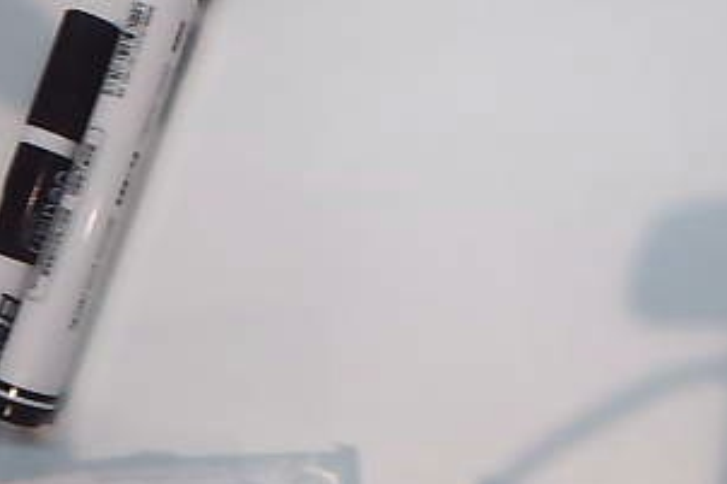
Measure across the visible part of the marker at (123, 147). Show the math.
True span ≈ 1.6 cm
Opposite edges: (84, 133), (148, 156)
Span in pixels = √((148 - 84)² + (156 - 133)²) = 68 px
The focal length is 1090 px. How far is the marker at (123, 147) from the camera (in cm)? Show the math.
Depth = focal length × true span / span in pixels = 1090 × 1.6 / 68 = 25.6 cm
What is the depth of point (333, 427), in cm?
25.1
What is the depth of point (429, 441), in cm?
24.4
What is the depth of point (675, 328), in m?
0.232
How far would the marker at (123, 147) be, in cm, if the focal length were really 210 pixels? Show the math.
Depth = focal length × true span / span in pixels = 210 × 1.6 / 68 = 4.9 cm
